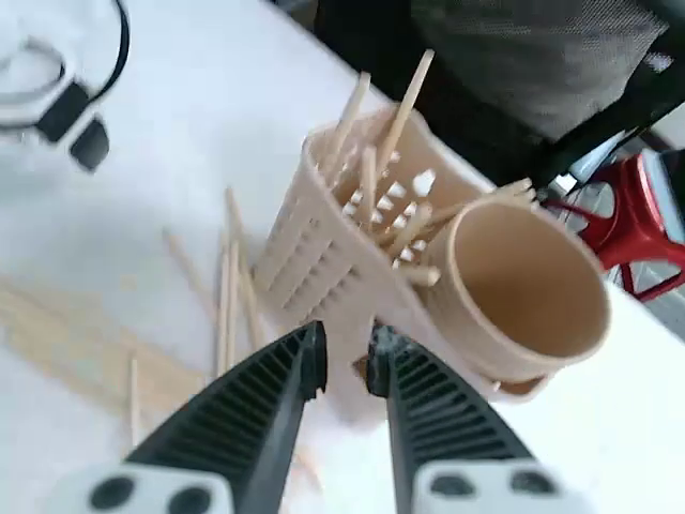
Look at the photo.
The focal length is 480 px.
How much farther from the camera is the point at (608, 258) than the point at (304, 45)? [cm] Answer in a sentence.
Along the optical axis, the point at (608, 258) is offset behind the point at (304, 45) by 72.1 cm.

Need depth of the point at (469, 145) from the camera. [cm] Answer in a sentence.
The distance between the lens and the point at (469, 145) is 71.6 cm.

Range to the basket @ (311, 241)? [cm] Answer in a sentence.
The basket @ (311, 241) has a depth from the camera of 26.4 cm.

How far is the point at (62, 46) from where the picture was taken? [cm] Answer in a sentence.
Looking through the camera, the point at (62, 46) is about 38.4 cm away.

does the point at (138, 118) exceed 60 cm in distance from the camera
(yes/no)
no

